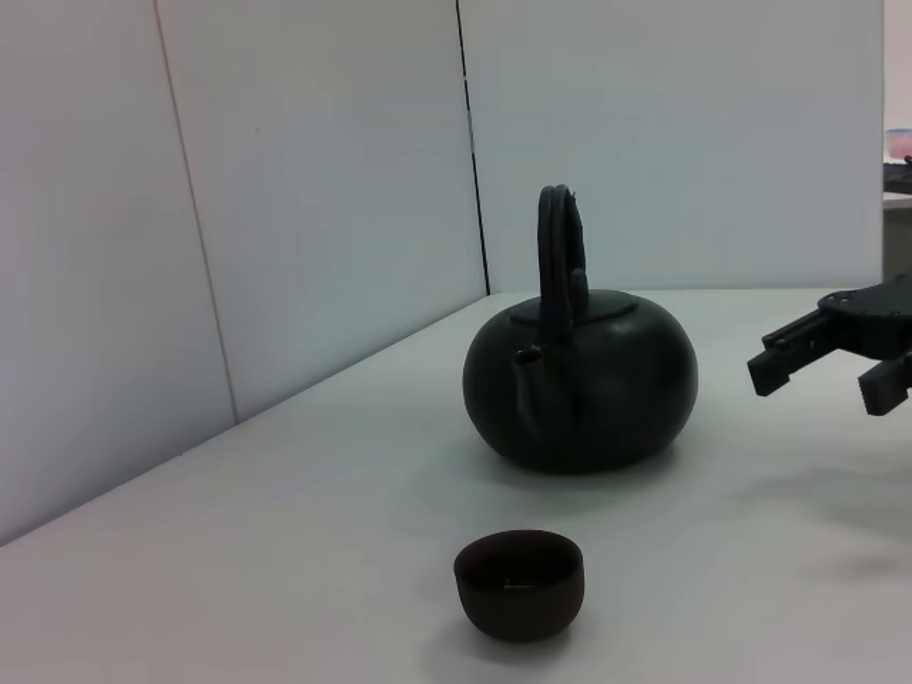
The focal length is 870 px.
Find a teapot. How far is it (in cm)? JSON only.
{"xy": [580, 374], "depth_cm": 44.8}
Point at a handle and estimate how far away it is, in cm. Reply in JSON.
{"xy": [562, 252], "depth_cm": 45.4}
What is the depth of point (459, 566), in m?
0.351
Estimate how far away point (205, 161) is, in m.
0.623
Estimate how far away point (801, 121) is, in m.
0.784
